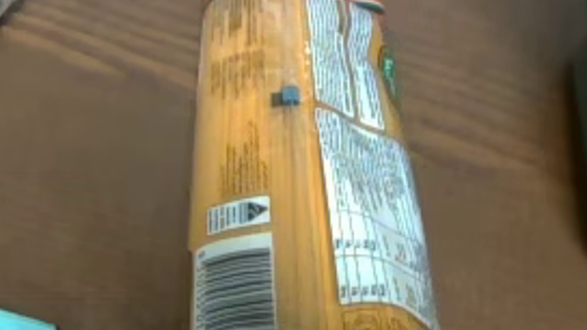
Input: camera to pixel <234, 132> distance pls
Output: 10.0 inches
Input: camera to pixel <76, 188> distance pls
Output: 10.1 inches
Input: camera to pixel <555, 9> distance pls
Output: 15.9 inches
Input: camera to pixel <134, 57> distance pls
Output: 12.2 inches
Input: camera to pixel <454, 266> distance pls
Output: 10.6 inches
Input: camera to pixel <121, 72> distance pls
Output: 11.9 inches
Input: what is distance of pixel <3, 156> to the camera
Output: 10.2 inches
